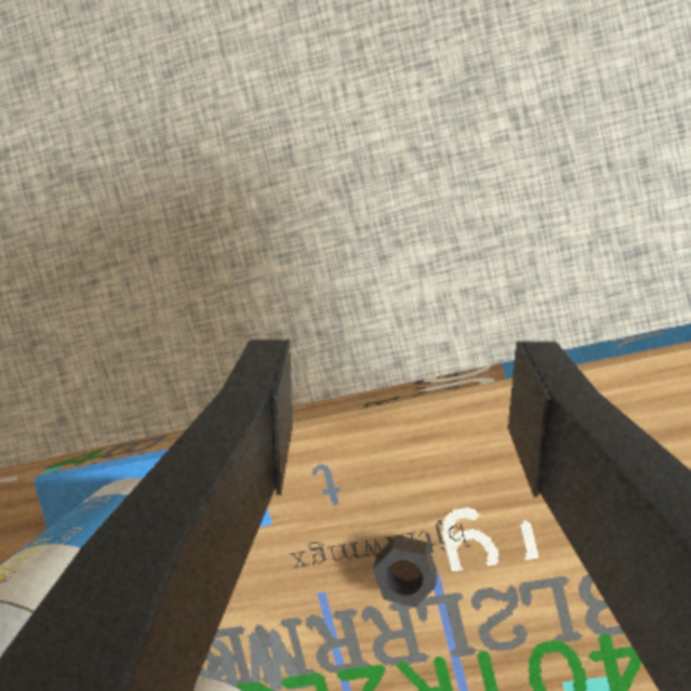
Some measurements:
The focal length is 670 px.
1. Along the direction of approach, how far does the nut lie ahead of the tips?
approximately 4.7 cm
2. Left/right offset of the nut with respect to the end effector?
right by 0.6 cm
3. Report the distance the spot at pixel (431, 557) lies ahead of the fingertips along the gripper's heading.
approximately 5.1 cm
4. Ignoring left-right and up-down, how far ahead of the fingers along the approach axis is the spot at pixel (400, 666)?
approximately 4.3 cm
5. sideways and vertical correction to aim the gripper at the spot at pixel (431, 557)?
right by 1.6 cm and down by 9.7 cm
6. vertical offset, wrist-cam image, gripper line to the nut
down by 10.6 cm
